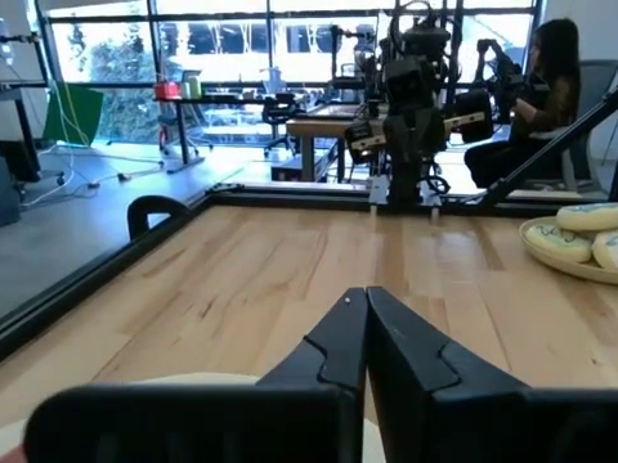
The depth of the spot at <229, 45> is 422 centimetres.
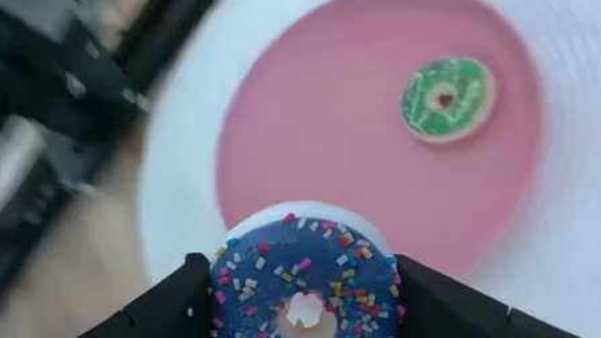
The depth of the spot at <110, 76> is 40 centimetres.
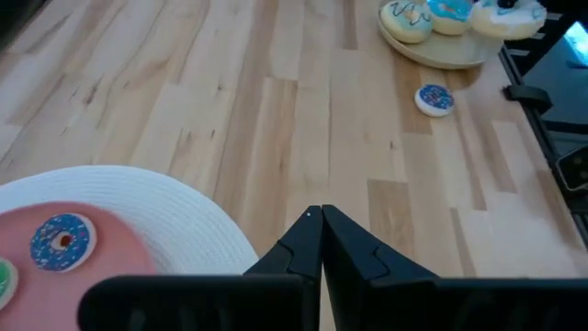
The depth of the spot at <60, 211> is 26 centimetres.
